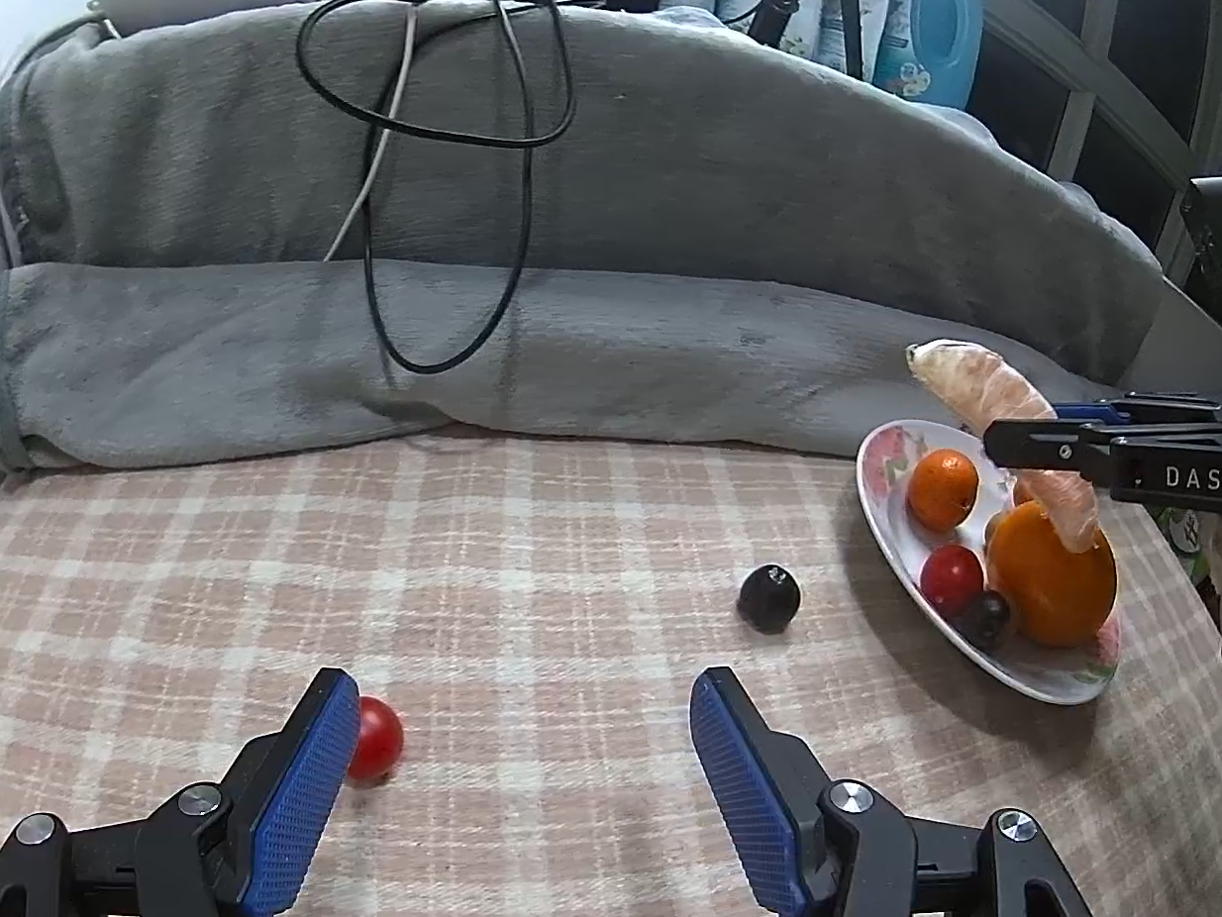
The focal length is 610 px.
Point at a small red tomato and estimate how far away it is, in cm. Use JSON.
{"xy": [380, 739], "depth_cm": 16.7}
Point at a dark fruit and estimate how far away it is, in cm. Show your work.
Location: (771, 596)
Endpoints: (748, 624), (789, 573)
Size in pixels = √((789 − 748)² + (624 − 573)²) = 65 px
Physical size ≈ 2.5 cm
Distance = focal length × physical size / size in pixels = 610 × 2.5 / 65 = 23.5 cm
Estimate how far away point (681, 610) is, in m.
0.231
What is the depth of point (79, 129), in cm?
19.0
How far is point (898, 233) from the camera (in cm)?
27.3
